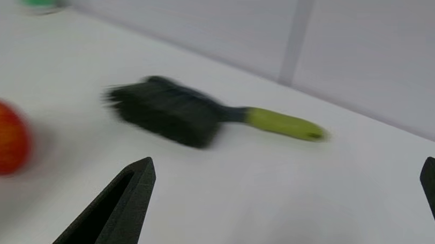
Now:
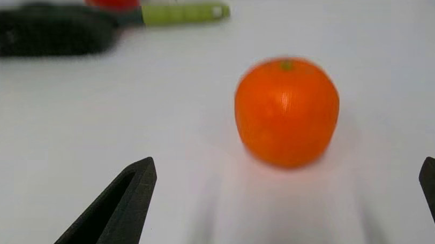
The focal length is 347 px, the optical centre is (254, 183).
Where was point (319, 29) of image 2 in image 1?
[403, 184]
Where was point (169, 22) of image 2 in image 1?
[271, 126]
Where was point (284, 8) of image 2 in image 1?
[381, 136]
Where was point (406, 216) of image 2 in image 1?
out of view
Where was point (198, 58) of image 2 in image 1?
[281, 187]
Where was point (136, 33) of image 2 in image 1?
[239, 125]
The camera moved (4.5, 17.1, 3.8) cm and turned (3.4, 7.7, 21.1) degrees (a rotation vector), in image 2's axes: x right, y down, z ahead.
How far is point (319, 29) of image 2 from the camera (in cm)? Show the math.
Same point in image 1: (403, 184)
Lens distortion: small
With the camera's turn undone = (403, 184) rotated by (-3.4, -7.7, -21.1) degrees = (346, 161)
Shift in y = 161 - 29 = 132 px
Pixels from centre = 161 - 183 = -22 px
Depth = (focal length * move down - pixels from centre * move ahead) / shift = (347 * 17.1 - (-22) * 3.8) / 132 = (5933.7 - (-83.6)) / 132 = 6017.3 / 132 = 45.6 cm
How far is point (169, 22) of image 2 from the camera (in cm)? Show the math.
Same point in image 1: (271, 126)
Lens distortion: small
With the camera's turn undone = (271, 126) rotated by (-3.4, -7.7, -21.1) degrees = (207, 152)
Shift in y = 152 - 22 = 130 px
Pixels from centre = 152 - 183 = -31 px
Depth = (focal length * move down - pixels from centre * move ahead) / shift = (347 * 17.1 - (-31) * 3.8) / 130 = (5933.7 - (-117.8)) / 130 = 6051.5 / 130 = 46.5 cm
